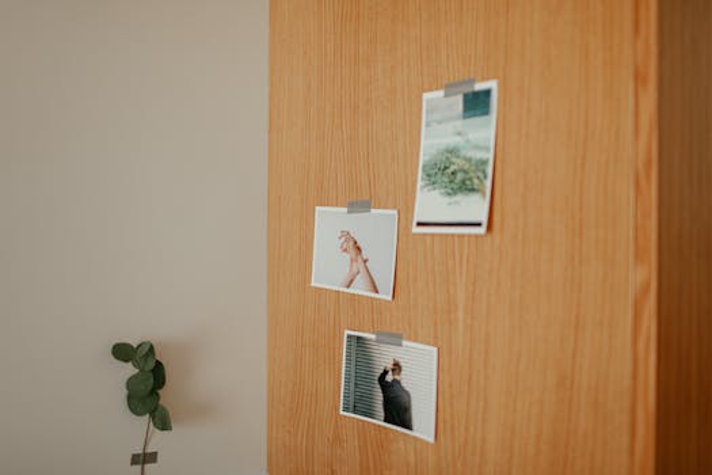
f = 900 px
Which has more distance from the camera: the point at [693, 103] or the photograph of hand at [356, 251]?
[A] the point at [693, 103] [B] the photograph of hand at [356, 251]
B
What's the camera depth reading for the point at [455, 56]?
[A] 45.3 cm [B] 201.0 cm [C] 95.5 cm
C
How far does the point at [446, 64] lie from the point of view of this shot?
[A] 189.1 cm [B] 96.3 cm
B
